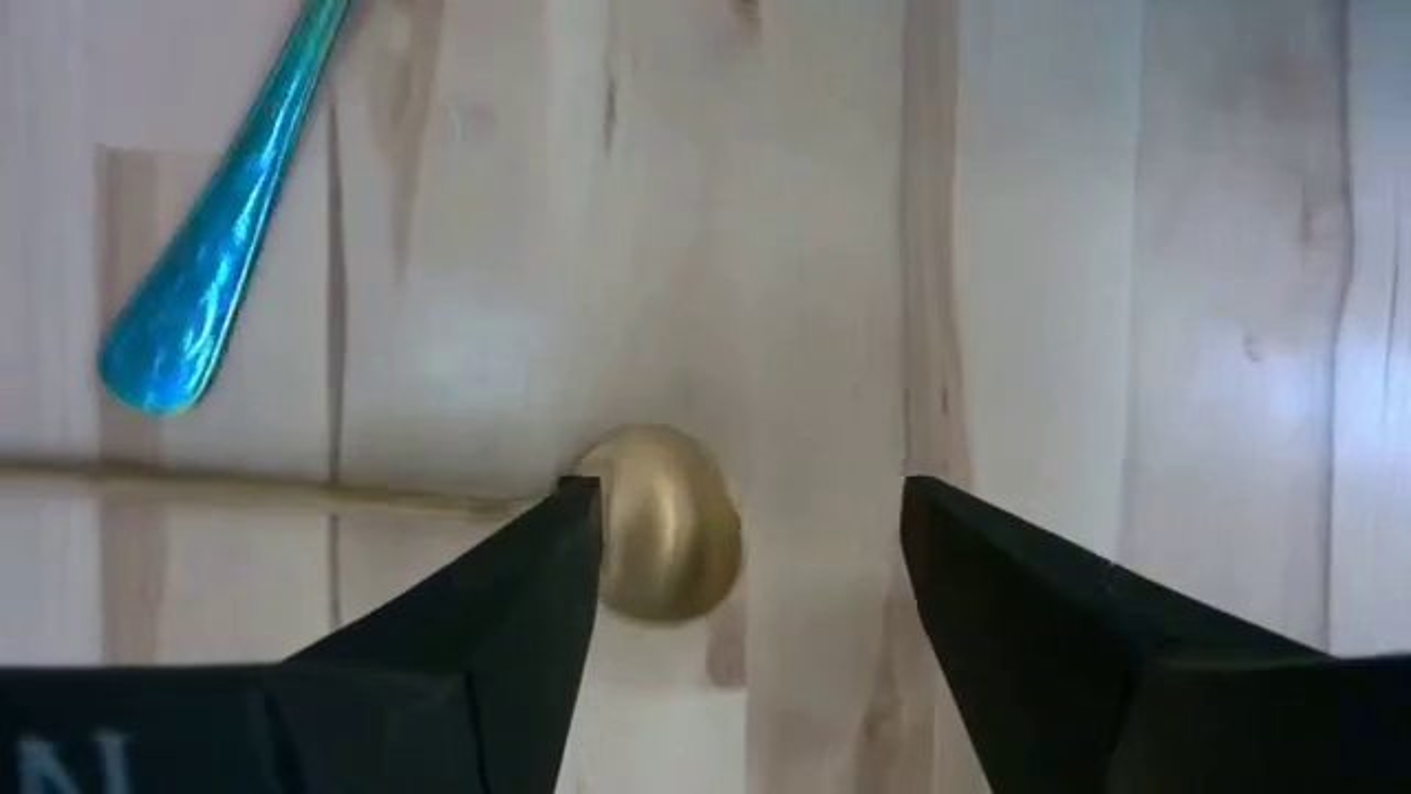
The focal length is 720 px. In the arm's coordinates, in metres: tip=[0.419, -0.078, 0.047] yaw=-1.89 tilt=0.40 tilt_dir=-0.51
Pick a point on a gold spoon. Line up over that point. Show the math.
Gold spoon: at (673, 552)
Spot straight below the gripper: (733, 483)
Error right in the image ≈ -0.014 m
Error up in the image ≈ -0.013 m
Image right, in the arm's axes = (cos(yaw), sin(yaw)) = (cos(-1.89), sin(-1.89)) = (-0.314, -0.949)
Image up, in the arm's axes = (-sin(yaw), cos(yaw)) = (0.949, -0.314)
Move = error right · image right + error up · image up = -0.014 · (-0.314, -0.949) + (-0.013) · (0.949, -0.314) = (-0.008, 0.017) m
New position = tip + move = (0.419, -0.078) + (-0.008, 0.017) = (0.411, -0.061) m
Length of the move = √((-0.008)² + 0.017²) = 0.019 m
Lined up before the move (within 0.02 m)? 0.019 < 0.02, so yes
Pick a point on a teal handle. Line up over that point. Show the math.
Teal handle: at (168, 338)
Spot straight below the gripper: (733, 483)
Error right in the image ≈ -0.112 m
Error up in the image ≈ 0.028 m
Image right, in the arm's axes = (cos(yaw), sin(yaw)) = (cos(-1.89), sin(-1.89)) = (-0.314, -0.949)
Image up, in the arm's axes = (-sin(yaw), cos(yaw)) = (0.949, -0.314)
Move = error right · image right + error up · image up = -0.112 · (-0.314, -0.949) + 0.028 · (0.949, -0.314) = (0.062, 0.097) m
New position = tip + move = (0.419, -0.078) + (0.062, 0.097) = (0.481, 0.019) m
Length of the move = √(0.062² + 0.097²) = 0.115 m
Lined up before the move (within 0.02 m)? 0.115 ≥ 0.02, so no
